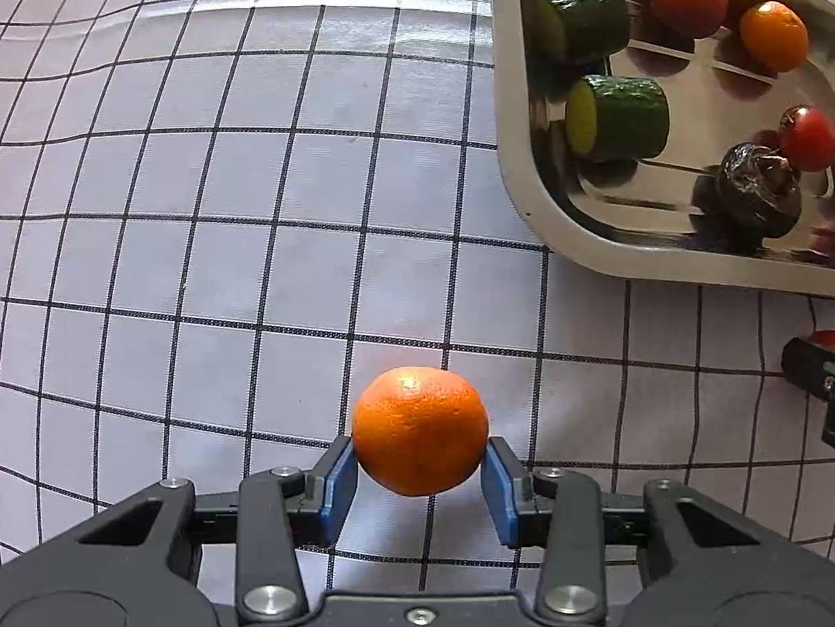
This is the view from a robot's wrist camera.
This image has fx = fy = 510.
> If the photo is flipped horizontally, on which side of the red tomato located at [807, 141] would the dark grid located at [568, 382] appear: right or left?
right
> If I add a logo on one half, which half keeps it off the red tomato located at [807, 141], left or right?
left
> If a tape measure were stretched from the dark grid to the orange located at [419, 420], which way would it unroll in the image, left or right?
left
